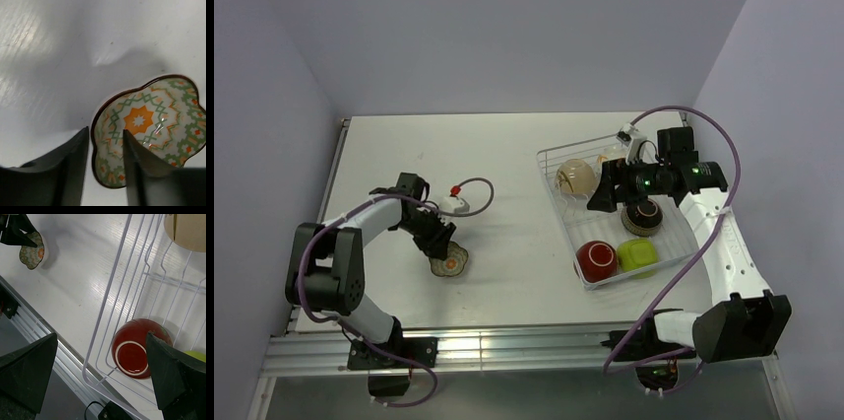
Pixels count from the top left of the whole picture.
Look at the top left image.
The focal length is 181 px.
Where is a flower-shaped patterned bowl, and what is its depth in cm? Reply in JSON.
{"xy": [159, 124], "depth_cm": 16.8}
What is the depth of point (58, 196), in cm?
6.9
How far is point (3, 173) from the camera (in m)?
0.040
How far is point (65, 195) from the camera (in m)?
0.078
